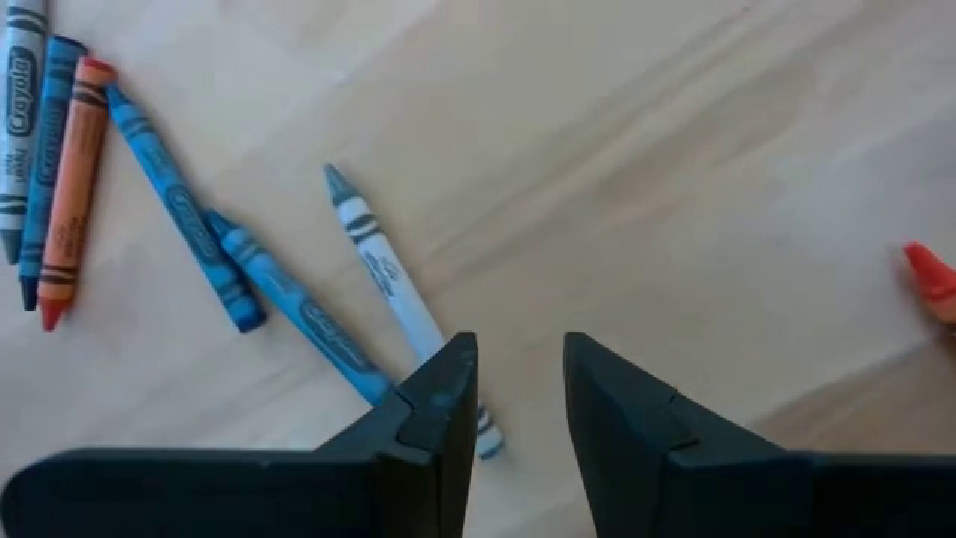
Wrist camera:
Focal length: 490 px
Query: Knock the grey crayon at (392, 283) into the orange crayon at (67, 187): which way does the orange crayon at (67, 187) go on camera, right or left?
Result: left
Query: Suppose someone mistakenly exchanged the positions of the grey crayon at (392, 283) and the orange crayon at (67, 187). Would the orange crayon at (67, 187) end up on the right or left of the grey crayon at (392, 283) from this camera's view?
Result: right
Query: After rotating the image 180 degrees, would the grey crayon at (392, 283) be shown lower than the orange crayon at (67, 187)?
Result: no
